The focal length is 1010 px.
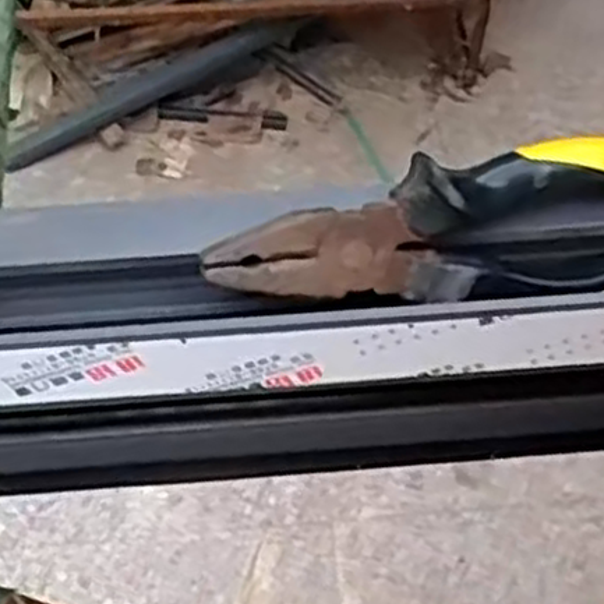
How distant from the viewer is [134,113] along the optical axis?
2238mm

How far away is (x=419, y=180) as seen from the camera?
0.336 meters

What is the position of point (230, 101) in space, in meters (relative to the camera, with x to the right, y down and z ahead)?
(-0.155, -0.439, 2.214)

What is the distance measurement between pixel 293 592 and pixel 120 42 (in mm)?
1257

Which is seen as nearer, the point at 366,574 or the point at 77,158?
the point at 366,574

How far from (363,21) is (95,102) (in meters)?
0.637

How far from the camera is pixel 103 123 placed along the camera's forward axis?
2.198 m

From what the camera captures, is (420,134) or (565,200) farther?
(420,134)

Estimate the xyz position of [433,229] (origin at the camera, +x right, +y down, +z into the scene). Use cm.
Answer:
(4.4, -2.4, 33.8)

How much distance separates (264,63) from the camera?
7.595 feet

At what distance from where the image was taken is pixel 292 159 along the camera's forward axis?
2116 mm

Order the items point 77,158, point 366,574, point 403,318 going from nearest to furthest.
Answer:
point 403,318 → point 366,574 → point 77,158

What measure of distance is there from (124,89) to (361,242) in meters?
1.984

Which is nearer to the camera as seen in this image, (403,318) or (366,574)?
(403,318)

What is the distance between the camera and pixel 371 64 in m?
2.297

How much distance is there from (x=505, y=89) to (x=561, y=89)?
12.0cm

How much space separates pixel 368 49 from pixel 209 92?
0.388 meters

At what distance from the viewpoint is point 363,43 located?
2.333m

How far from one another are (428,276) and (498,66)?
2085 mm

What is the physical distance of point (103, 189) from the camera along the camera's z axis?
2105mm

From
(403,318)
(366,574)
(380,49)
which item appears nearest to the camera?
(403,318)

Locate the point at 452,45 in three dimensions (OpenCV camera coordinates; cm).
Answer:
(34.1, -58.1, 228.7)

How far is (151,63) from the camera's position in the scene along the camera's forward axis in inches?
88.28
